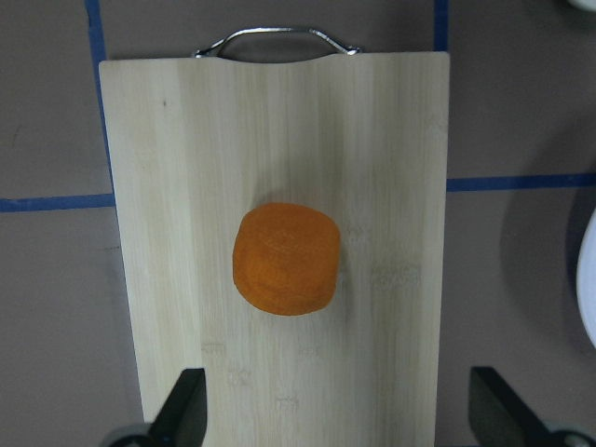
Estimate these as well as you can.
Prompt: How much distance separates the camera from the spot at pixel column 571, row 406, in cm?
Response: 36.8 centimetres.

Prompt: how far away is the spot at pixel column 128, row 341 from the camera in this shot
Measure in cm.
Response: 35.4 centimetres.

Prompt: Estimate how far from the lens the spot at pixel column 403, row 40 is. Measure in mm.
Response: 301 millimetres.

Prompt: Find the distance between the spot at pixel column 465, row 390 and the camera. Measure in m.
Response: 0.365 metres.

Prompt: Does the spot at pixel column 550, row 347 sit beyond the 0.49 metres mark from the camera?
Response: No.

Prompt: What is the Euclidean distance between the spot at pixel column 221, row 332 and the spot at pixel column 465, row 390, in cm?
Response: 21.1 centimetres.

